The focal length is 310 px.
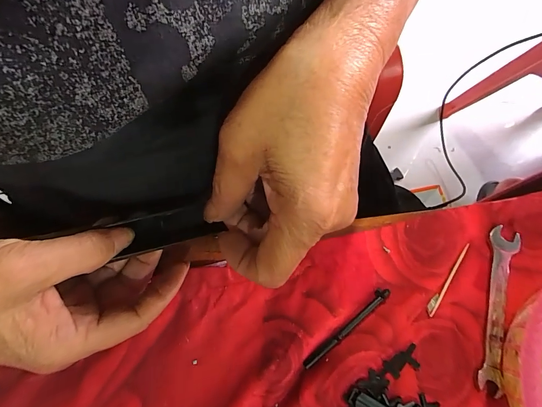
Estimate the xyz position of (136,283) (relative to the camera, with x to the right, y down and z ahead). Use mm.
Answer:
(-93, 56, 213)

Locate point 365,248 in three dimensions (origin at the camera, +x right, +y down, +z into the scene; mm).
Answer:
(72, 34, 233)

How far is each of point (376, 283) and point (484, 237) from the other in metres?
0.094

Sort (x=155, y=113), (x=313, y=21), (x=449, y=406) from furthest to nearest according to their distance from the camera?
(x=449, y=406) → (x=155, y=113) → (x=313, y=21)

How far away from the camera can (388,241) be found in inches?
9.34

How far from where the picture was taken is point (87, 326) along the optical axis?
0.166m

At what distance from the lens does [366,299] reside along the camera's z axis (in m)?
0.223

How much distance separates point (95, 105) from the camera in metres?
0.151

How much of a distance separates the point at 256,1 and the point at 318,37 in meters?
0.048

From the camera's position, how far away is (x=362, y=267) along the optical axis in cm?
22.9

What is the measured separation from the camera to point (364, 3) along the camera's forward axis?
136 mm

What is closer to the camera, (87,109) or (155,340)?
(87,109)

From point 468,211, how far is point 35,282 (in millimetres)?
283

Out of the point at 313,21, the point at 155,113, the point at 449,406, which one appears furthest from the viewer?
the point at 449,406

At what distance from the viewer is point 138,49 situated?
0.144 metres

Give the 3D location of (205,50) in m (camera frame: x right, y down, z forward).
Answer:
(-0.034, -0.079, 0.158)

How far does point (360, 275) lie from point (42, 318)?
19.6 cm

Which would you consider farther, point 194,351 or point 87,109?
point 194,351

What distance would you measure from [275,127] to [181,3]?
7.2 cm

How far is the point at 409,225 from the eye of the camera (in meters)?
0.239

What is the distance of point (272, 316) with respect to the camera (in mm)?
221

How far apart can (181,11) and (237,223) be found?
0.115 metres

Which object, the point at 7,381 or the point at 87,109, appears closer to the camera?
the point at 87,109
